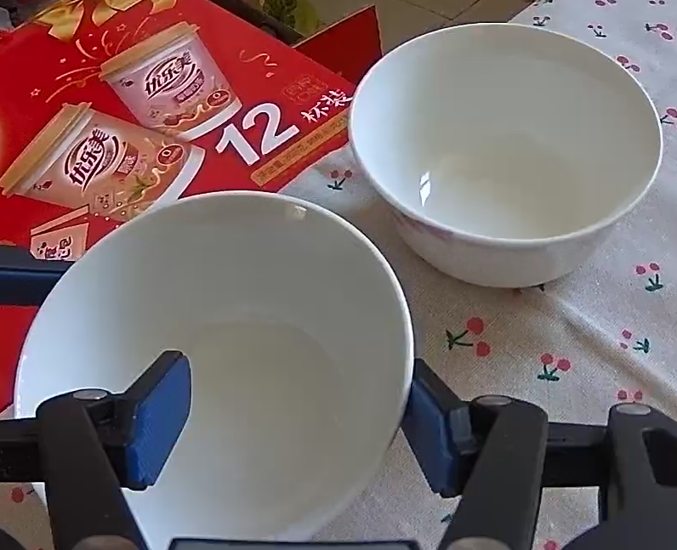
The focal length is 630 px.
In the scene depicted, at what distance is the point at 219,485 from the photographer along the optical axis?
0.154m

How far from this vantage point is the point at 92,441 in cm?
8.2

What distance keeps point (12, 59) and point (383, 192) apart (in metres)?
0.378

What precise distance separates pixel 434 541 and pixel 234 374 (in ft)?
0.267

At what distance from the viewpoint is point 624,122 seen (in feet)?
0.676

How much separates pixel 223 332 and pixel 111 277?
35 mm

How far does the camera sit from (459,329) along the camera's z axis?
221 millimetres

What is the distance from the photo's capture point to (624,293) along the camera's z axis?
0.723ft

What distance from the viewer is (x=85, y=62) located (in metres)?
0.401

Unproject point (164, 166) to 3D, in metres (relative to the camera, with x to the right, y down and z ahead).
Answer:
(-0.094, -0.058, 0.329)

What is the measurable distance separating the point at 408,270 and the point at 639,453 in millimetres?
159

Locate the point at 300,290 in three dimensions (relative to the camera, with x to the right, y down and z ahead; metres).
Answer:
(-0.010, 0.004, 0.169)

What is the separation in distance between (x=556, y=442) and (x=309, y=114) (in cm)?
27.2

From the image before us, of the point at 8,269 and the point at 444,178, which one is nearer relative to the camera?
the point at 8,269

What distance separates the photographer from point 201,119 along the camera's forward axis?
1.139ft

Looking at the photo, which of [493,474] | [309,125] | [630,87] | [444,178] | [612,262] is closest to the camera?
[493,474]

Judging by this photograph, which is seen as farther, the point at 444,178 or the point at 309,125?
the point at 309,125

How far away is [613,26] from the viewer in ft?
1.003

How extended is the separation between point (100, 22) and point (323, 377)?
1.256 feet

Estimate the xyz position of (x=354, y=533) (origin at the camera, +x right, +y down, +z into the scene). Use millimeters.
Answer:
(6, 81, 188)

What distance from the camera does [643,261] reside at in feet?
0.742

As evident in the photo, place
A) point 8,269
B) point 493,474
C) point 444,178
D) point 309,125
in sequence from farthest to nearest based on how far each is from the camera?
point 309,125
point 444,178
point 8,269
point 493,474

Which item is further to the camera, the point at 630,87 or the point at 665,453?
the point at 630,87
